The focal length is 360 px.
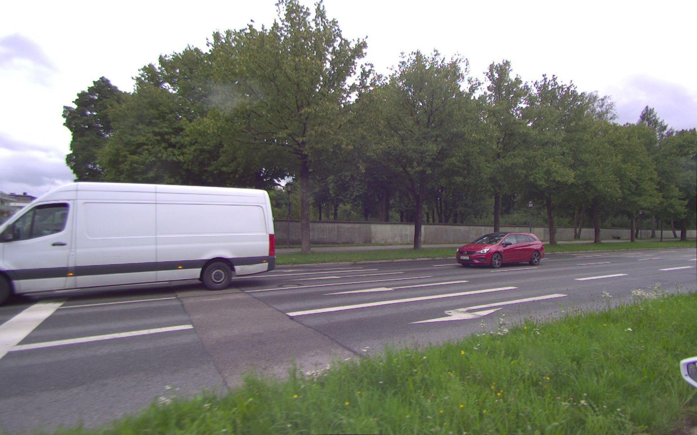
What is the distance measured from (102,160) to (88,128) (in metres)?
8.47

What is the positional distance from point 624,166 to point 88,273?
37920mm

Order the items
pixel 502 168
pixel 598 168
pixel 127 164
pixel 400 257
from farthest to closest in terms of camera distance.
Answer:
pixel 598 168 → pixel 502 168 → pixel 127 164 → pixel 400 257

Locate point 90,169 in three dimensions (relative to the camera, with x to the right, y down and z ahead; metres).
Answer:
(-20.47, -3.78, 28.03)

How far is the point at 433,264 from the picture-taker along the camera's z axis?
15656 mm

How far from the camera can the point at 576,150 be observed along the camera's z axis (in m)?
29.2

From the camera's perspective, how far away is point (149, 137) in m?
21.4

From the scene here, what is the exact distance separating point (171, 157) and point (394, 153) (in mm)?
13083

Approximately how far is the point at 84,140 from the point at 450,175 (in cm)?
2928

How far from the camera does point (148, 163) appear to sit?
72.6 ft

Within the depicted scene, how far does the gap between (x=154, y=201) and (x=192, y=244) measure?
1327 mm

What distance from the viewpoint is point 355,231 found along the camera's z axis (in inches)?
1321

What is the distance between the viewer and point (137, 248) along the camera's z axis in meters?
8.27

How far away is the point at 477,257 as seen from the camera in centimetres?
1495

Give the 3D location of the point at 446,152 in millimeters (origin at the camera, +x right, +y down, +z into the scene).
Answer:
(5350, -3675, 20103)

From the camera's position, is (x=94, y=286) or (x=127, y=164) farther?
(x=127, y=164)

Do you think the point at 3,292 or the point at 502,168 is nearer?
the point at 3,292

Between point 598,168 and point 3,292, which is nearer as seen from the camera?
point 3,292

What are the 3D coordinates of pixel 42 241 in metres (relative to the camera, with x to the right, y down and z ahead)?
(-6.44, 0.42, 7.45)

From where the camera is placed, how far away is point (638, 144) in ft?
108

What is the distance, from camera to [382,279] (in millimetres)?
10793

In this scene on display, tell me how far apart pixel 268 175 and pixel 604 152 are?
32495 millimetres

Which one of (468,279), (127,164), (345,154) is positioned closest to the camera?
(468,279)
